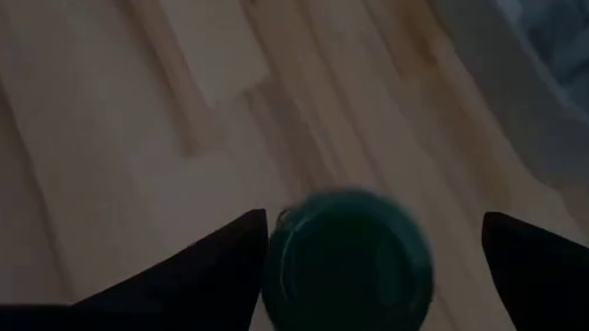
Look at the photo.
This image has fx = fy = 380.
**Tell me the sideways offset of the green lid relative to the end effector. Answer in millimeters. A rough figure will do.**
10 mm left, roughly.

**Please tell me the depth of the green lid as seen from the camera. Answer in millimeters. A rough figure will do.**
Around 94 mm.

